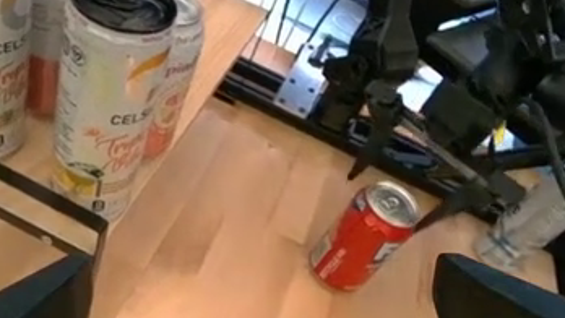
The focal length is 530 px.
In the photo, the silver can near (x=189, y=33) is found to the left of the gripper.
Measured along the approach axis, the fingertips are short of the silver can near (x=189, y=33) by 25.0 centimetres.
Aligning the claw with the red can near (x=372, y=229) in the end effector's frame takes 14.1 centimetres right and 15.1 centimetres down.
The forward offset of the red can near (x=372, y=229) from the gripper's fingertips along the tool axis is 34.9 centimetres.
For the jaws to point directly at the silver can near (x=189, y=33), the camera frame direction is up.
